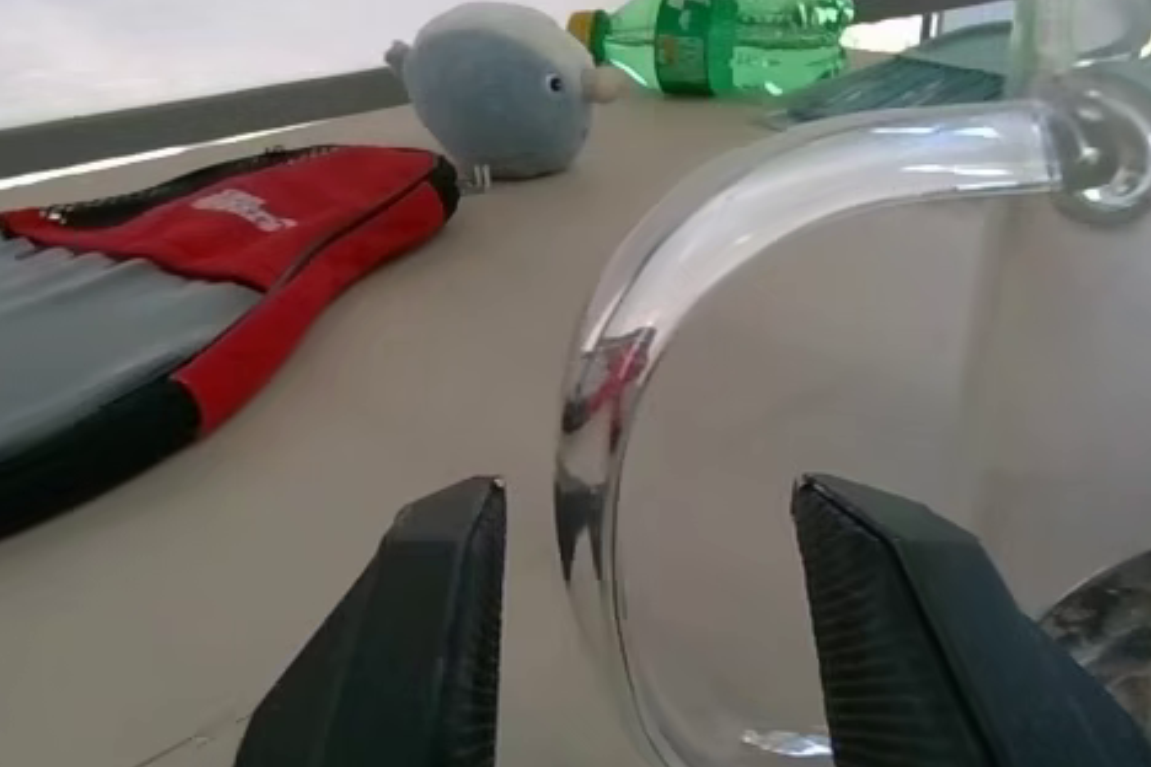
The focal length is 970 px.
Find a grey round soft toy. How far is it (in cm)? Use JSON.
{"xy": [505, 84], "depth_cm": 40.0}
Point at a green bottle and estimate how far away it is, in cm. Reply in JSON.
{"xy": [689, 35], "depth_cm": 54.2}
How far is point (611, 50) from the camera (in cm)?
58.1
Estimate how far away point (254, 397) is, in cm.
24.4
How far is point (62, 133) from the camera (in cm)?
60.6
